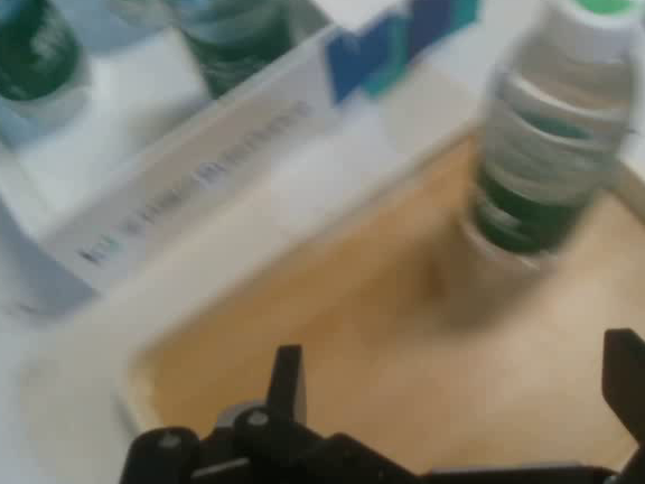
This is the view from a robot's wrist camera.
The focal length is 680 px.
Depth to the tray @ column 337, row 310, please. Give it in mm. 345
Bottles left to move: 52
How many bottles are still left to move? 52 bottles
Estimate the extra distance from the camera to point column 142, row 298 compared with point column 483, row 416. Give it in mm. 57
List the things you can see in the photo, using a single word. Bottles
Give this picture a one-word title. Reaching
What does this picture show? A blurry view past black gripper fingers shows a clear bottle with a green label standing in a shallow wooden-bottomed tray, with more bottles in a white box beside it.
